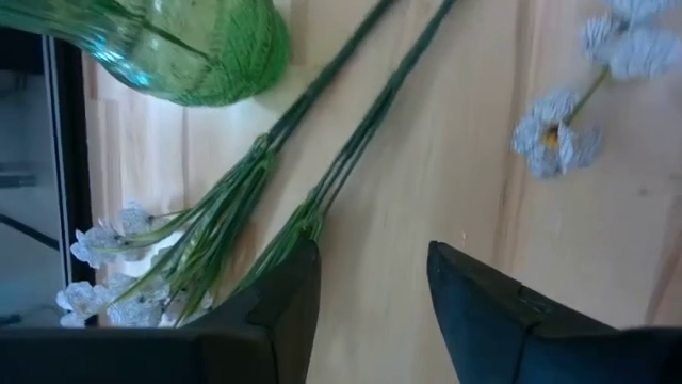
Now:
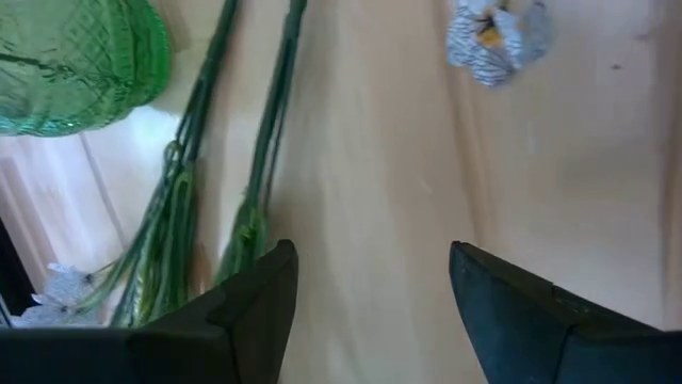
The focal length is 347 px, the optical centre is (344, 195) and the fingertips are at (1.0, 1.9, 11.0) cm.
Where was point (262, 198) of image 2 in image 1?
[326, 201]
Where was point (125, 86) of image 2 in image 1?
[250, 84]
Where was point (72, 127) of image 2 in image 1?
[202, 103]
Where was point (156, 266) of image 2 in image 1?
[213, 228]
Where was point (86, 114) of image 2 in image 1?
[217, 97]
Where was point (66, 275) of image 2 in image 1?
[136, 213]
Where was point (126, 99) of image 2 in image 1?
[246, 92]
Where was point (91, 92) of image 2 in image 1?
[227, 83]
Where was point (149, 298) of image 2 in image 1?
[199, 251]
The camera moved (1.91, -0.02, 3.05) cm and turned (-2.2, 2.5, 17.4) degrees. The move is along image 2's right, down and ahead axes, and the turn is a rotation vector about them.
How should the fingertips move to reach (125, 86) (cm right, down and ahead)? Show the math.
Same point in image 1: (250, 84)
Lens distortion: small
Without the rotation = (250, 84) rotated by (2.2, -2.5, -17.4) degrees = (201, 104)
Shift in x = 201 - 125 = 76 px
Pixels from centre = 201 - 344 = -143 px
Depth = (focal length × move right - pixels from centre × move ahead) / shift = (347 × 1.91 - (-143) × 3.05) / 76 = (662.77 - (-436.15)) / 76 = 1098.92 / 76 = 14.5 cm
Right of the camera ≈ -9.3 cm
Down from the camera ≈ -4.6 cm
From the fingertips = (right, down, depth) - fingertips = (-9.3, -4.6, 14.5) - (1.0, 1.9, 11.0) = (-10.3, -6.5, 3.5) cm
Would the fingertips close on that exact spot? no
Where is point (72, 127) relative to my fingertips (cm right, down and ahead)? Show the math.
Same point in image 1: (202, 103)
Lens distortion: small
Without the rotation = (202, 103) rotated by (2.2, -2.5, -17.4) degrees = (159, 137)
Shift in x = 159 - 72 = 87 px
Pixels from centre = 159 - 344 = -185 px
Depth = (focal length × move right - pixels from centre × move ahead) / shift = (347 × 1.91 - (-185) × 3.05) / 87 = (662.77 - (-564.25)) / 87 = 1227.02 / 87 = 14.1 cm
Right of the camera ≈ -11.2 cm
Down from the camera ≈ -2.8 cm
From the fingertips = (right, down, depth) - fingertips = (-11.2, -2.8, 14.1) - (1.0, 1.9, 11.0) = (-12.2, -4.7, 3.1) cm
Would the fingertips close on that exact spot? no
